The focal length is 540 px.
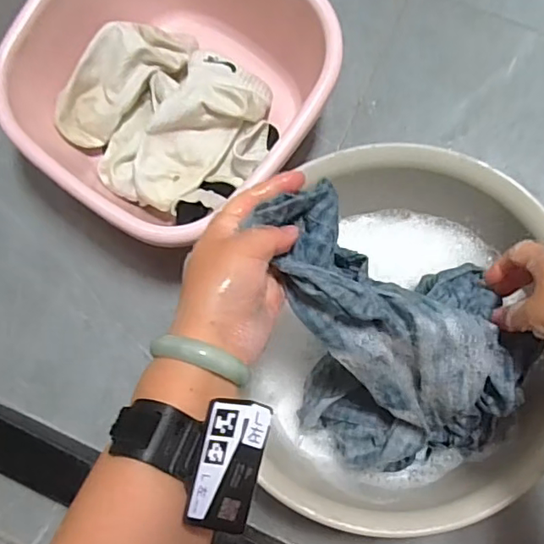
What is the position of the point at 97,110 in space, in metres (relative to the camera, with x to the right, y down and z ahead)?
(-0.193, -0.172, 0.666)

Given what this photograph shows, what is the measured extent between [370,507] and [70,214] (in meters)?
0.48

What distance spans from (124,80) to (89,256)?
0.20 m

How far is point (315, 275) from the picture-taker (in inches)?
15.35

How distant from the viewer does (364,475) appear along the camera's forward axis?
517 millimetres

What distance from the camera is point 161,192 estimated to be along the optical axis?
0.63 m

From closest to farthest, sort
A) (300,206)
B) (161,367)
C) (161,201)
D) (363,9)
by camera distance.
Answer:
(161,367) < (300,206) < (161,201) < (363,9)

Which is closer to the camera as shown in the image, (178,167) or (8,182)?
(178,167)

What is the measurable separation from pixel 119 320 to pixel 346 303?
0.34m

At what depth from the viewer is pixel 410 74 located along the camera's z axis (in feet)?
2.21

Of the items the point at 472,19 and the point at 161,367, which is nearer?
the point at 161,367

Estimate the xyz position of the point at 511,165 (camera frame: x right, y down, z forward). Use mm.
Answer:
(269, -113, 626)

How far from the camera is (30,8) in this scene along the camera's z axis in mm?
613

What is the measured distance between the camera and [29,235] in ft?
2.23

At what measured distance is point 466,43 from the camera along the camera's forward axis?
0.67 m

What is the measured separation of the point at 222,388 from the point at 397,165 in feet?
0.95

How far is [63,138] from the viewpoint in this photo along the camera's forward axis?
0.66 meters

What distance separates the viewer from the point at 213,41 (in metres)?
0.70

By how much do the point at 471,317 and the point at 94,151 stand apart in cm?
47.7

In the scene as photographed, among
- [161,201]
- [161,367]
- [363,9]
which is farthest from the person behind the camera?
[363,9]

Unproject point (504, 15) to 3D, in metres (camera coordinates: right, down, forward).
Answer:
(0.268, -0.283, 0.672)

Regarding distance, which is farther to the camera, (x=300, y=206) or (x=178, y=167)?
(x=178, y=167)

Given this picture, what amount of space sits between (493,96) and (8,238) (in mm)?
585
